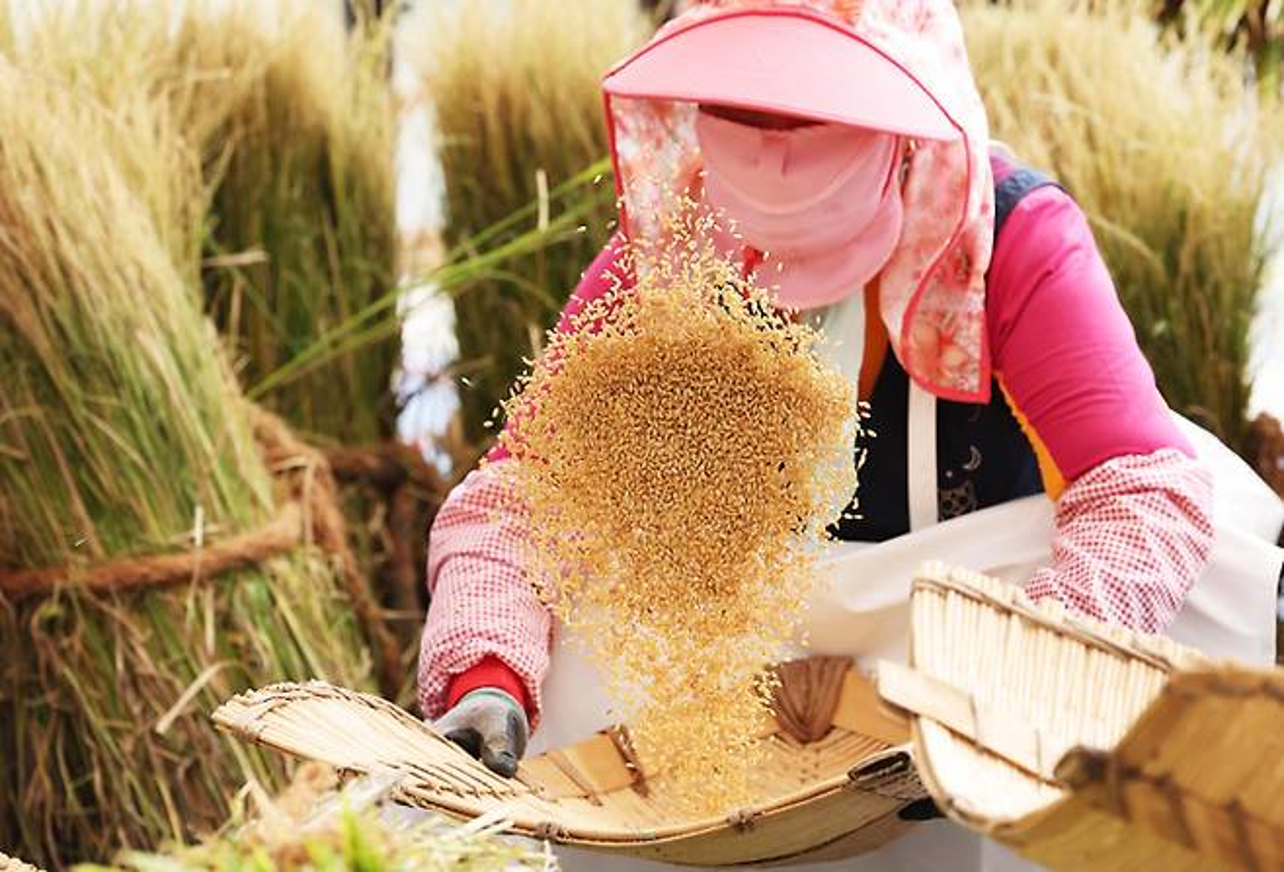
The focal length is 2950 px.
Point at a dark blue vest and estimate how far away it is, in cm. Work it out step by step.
Location: (963, 437)
Endpoints: (896, 535), (1048, 180)
Apparent size = sqrt((1048 - 896)^2 + (535 - 180)^2) = 386 px
Physical size: about 36.8 cm
Distance = focal length * physical size / apparent size = 2950 * 36.8 / 386 = 281.2 cm
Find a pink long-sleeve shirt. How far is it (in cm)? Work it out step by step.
Location: (1041, 381)
Endpoints: (432, 603), (1163, 404)
Apparent size = sqrt((1163 - 432)^2 + (603 - 404)^2) = 758 px
Physical size: about 68.4 cm
Distance = focal length * physical size / apparent size = 2950 * 68.4 / 758 = 266.2 cm
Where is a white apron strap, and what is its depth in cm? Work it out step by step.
Location: (922, 459)
Endpoints: (912, 379), (923, 527)
Apparent size = sqrt((923 - 912)^2 + (527 - 379)^2) = 148 px
Physical size: about 14.1 cm
Distance = focal length * physical size / apparent size = 2950 * 14.1 / 148 = 281.0 cm
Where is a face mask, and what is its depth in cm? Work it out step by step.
Location: (806, 201)
Endpoints: (695, 129), (890, 254)
Apparent size = sqrt((890 - 695)^2 + (254 - 129)^2) = 232 px
Physical size: about 20.5 cm
Distance = focal length * physical size / apparent size = 2950 * 20.5 / 232 = 260.7 cm
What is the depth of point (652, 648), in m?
2.499
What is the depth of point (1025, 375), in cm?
268.6
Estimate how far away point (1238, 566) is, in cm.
273.1
